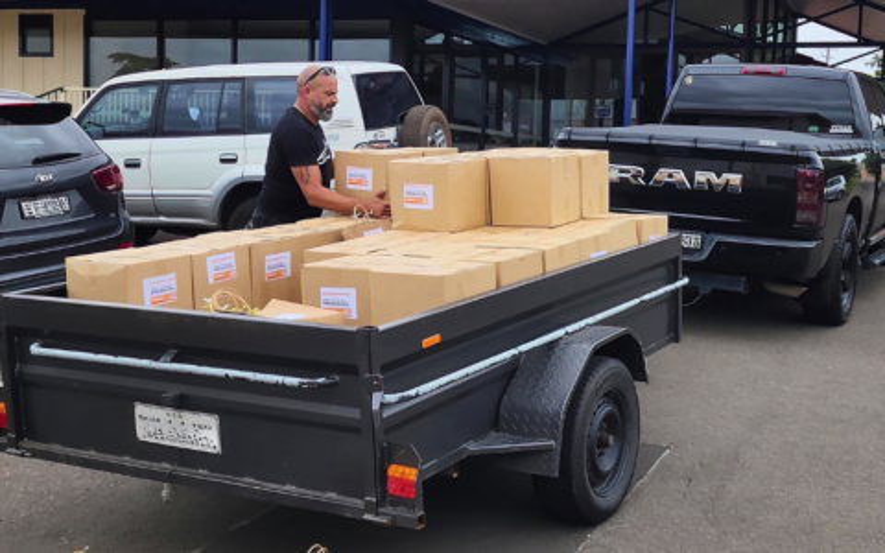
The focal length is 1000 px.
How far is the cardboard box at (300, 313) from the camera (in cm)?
374.6
